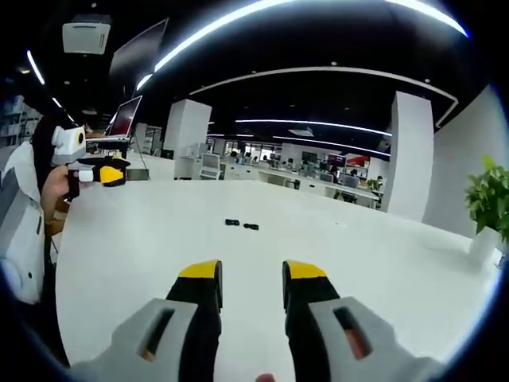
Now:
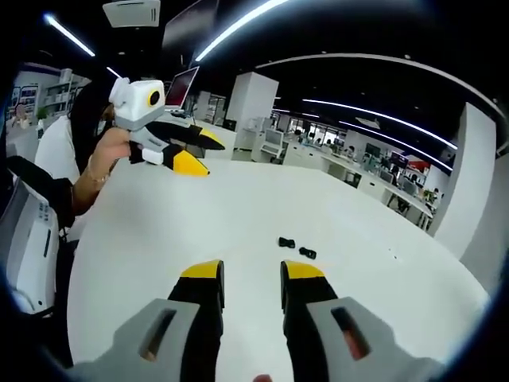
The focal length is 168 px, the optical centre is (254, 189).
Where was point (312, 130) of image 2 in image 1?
[247, 150]
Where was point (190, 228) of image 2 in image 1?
[152, 224]
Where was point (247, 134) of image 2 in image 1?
[185, 161]
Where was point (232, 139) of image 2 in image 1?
[172, 168]
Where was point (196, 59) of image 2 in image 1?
[137, 88]
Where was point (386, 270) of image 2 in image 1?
[330, 235]
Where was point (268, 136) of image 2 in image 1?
[205, 161]
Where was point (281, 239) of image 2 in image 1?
[227, 223]
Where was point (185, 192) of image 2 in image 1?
[142, 204]
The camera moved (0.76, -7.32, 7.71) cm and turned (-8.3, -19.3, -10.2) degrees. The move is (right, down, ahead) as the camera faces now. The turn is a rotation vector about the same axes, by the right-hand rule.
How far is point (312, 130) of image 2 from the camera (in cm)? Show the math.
Same point in image 1: (247, 150)
Lens distortion: too large to triangulate
Estimated depth ≈ 516.9 cm
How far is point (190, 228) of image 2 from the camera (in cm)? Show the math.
Same point in image 1: (152, 224)
Lens distortion: too large to triangulate
Estimated depth ≈ 27.7 cm
